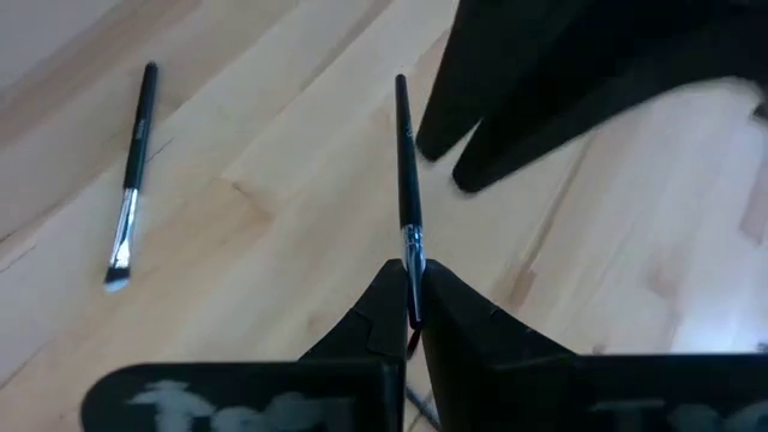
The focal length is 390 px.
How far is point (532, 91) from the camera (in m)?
0.098
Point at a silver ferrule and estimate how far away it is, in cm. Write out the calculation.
Position in the image: (124, 235)
Opposite edges: (119, 268), (128, 188)
Size in pixels = √((128 - 119)² + (268 - 188)²) = 81 px
Physical size ≈ 4.4 cm
Distance from the camera = focal length × physical size / size in pixels = 390 × 4.4 / 81 = 21.2 cm
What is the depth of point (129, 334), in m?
0.195
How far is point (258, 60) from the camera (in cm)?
25.4
